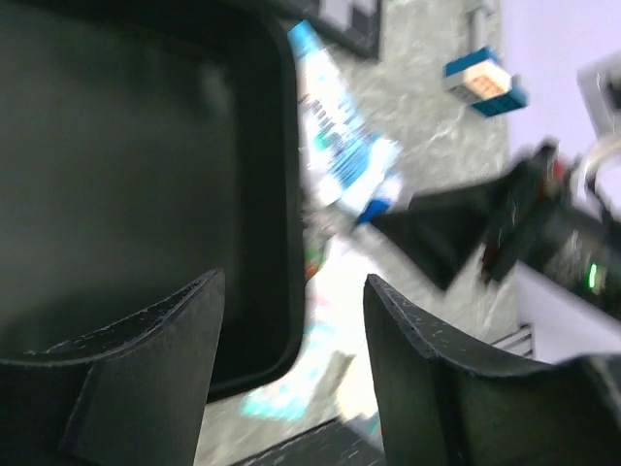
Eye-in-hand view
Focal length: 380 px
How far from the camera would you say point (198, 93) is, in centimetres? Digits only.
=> 30.0
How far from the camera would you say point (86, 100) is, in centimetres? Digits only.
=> 25.4
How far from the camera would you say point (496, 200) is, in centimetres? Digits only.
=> 21.5
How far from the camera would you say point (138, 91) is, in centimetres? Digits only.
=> 27.3
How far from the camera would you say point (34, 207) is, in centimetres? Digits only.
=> 23.6
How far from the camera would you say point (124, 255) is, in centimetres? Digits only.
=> 26.5
